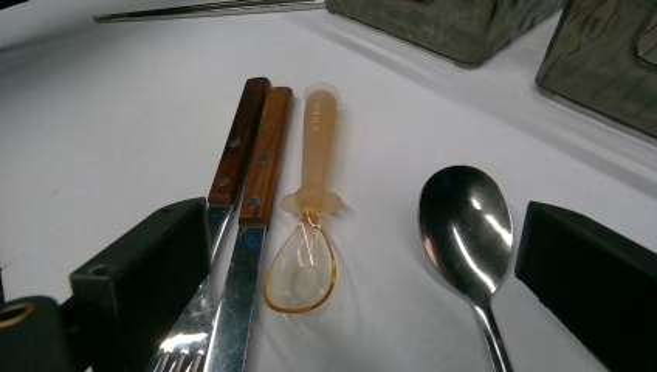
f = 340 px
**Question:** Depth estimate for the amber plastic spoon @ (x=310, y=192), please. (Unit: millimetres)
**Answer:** ~149 millimetres

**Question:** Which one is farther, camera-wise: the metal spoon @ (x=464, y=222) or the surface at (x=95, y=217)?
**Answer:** the surface at (x=95, y=217)

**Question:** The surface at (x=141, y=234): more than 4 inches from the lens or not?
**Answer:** no

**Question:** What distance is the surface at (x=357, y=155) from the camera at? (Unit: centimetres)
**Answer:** ~17.3 centimetres

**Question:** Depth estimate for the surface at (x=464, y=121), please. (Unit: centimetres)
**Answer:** ~17.7 centimetres

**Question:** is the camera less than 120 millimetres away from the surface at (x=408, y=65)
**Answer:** no

